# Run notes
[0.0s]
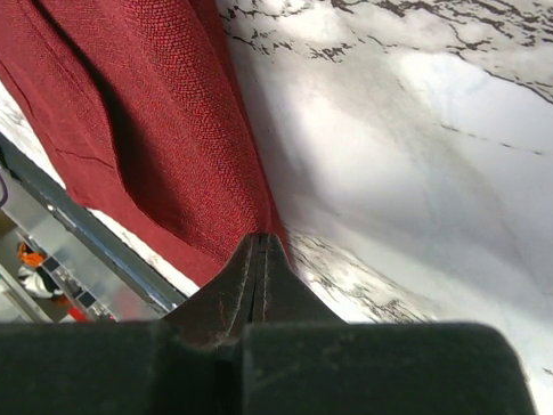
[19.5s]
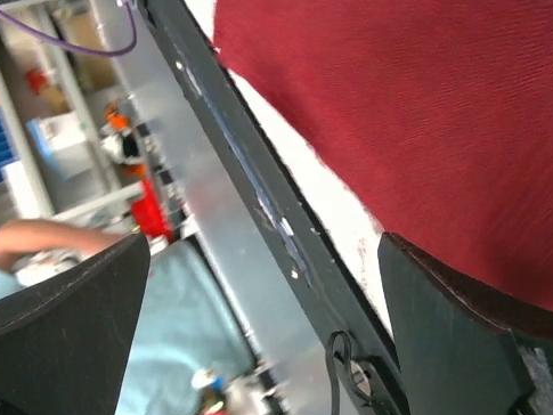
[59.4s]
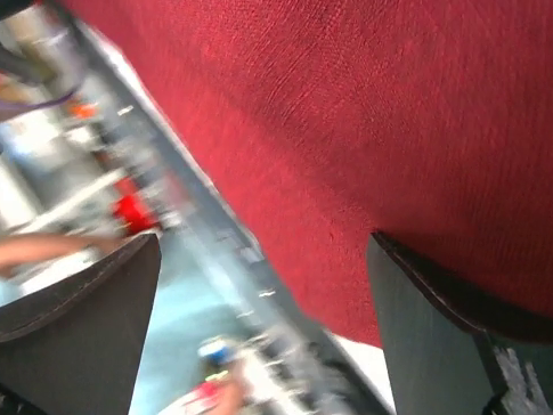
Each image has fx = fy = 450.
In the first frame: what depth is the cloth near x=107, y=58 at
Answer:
about 6.8 inches
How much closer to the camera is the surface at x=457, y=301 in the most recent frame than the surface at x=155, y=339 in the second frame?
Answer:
33.8 inches
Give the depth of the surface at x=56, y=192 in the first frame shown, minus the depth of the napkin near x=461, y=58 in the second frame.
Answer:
13.1 inches
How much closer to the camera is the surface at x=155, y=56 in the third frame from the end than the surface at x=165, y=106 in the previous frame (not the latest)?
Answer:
20.2 inches
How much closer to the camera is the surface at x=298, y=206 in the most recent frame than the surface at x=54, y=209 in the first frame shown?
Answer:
13.5 inches
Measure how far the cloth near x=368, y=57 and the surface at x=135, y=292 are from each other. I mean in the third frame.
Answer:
about 3.5 inches
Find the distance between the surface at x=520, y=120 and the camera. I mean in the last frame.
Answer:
about 3.0 inches
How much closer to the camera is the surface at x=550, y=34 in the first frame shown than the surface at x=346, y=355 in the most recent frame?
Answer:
10.4 inches
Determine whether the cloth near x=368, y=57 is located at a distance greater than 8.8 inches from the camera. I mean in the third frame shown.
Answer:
no
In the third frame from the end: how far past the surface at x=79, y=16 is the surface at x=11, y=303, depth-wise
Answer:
about 76.6 inches
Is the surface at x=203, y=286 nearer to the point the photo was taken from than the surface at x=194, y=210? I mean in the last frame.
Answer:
no
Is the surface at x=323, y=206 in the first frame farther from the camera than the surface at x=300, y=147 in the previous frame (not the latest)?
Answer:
no
